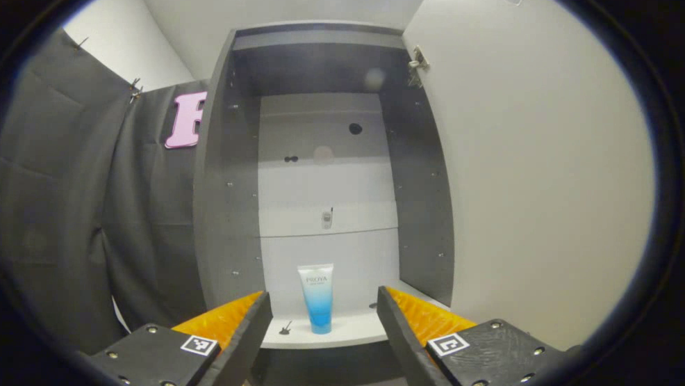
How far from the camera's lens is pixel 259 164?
22.58 inches

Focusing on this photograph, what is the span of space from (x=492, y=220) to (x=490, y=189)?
4.3 centimetres

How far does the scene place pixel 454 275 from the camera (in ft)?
1.002

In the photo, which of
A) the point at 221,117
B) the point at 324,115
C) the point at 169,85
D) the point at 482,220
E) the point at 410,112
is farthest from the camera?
the point at 169,85

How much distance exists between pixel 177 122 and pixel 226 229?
874mm

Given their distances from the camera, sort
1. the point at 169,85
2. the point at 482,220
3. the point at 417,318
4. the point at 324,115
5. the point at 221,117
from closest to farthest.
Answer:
1. the point at 417,318
2. the point at 482,220
3. the point at 221,117
4. the point at 324,115
5. the point at 169,85

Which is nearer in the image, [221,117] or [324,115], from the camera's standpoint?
[221,117]

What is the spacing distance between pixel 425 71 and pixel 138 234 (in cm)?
113.1

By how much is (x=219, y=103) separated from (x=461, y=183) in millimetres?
401

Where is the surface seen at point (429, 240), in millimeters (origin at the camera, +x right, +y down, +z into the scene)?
(177, 109, 414)

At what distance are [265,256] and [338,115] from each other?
504 mm

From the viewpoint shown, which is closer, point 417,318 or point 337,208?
point 417,318

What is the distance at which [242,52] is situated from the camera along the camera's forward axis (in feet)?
1.079

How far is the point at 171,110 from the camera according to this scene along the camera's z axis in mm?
786

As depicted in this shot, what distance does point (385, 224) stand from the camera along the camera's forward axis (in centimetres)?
58.6

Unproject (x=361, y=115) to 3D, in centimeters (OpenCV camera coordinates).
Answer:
(6.3, -27.2, 64.5)

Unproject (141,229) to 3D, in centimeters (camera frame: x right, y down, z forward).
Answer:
(-82.2, 18.5, 62.2)

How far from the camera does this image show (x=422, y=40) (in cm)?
30.5

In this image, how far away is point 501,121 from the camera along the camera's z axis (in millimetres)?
196

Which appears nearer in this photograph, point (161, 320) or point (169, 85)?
point (161, 320)

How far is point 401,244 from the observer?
0.560 metres

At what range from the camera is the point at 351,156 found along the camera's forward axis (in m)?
0.613

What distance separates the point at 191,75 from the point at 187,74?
133 millimetres
